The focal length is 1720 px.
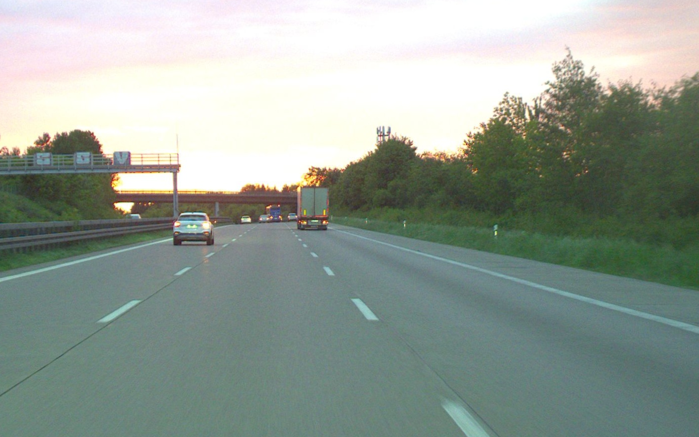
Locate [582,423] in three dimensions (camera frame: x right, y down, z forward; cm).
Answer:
(169, 147, 1252)

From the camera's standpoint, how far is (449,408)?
13.4 meters

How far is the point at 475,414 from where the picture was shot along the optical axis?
12978mm

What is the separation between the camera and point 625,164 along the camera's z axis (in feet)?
264

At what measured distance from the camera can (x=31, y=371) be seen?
1632 centimetres

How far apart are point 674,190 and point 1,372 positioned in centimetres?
5619

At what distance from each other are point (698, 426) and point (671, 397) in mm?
2005

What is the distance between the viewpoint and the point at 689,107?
71.0 metres

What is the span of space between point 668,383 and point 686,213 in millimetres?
51611

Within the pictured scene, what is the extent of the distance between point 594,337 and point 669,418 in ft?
26.2

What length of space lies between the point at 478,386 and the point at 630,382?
1.43 m

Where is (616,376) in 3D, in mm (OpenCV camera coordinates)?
(2505, 1467, 16204)

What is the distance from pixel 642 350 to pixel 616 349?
271 mm

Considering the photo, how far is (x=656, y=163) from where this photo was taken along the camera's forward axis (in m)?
72.9

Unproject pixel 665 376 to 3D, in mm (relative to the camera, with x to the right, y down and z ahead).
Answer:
(2944, 1456, 16105)

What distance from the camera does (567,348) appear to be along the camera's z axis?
19.2m

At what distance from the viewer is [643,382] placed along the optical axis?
15.5 m

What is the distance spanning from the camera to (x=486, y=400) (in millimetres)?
14051
